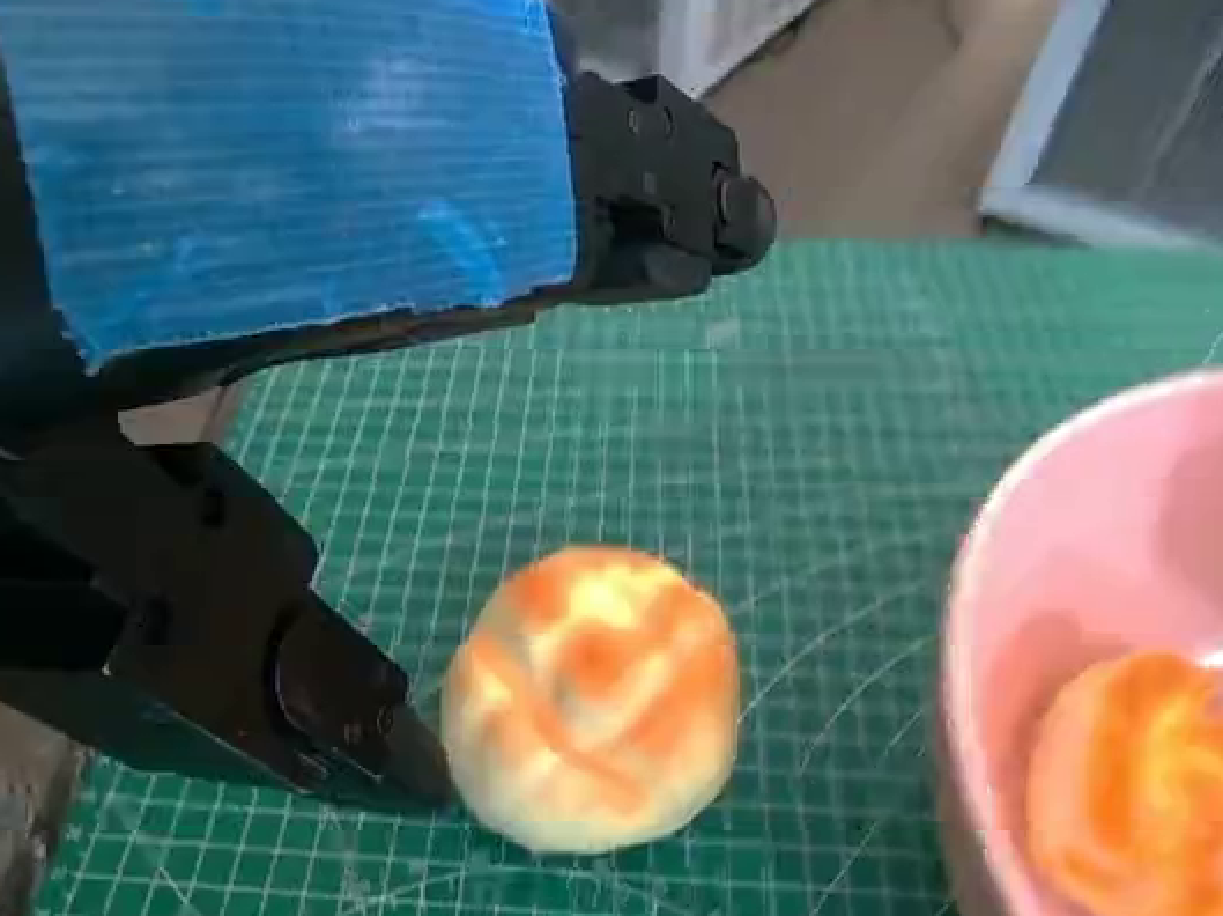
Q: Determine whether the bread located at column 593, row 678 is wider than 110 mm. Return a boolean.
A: false
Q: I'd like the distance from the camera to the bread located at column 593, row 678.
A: The camera is 21.9 cm from the bread located at column 593, row 678.
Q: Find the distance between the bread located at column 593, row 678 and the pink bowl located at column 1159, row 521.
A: Somewhere around 14.8 cm.
